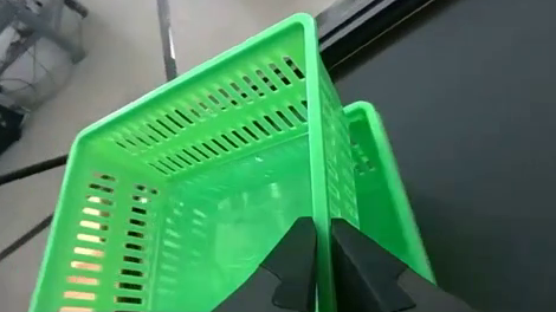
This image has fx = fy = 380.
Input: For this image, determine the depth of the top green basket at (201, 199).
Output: 20.2 centimetres
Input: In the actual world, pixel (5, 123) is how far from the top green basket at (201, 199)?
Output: 325.5 centimetres
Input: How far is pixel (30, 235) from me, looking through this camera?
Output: 210.4 centimetres
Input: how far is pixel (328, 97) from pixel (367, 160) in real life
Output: 5.8 centimetres
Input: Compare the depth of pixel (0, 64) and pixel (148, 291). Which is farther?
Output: pixel (0, 64)
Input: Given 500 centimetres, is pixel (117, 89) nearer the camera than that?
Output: yes
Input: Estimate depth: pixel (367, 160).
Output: 18.6 centimetres
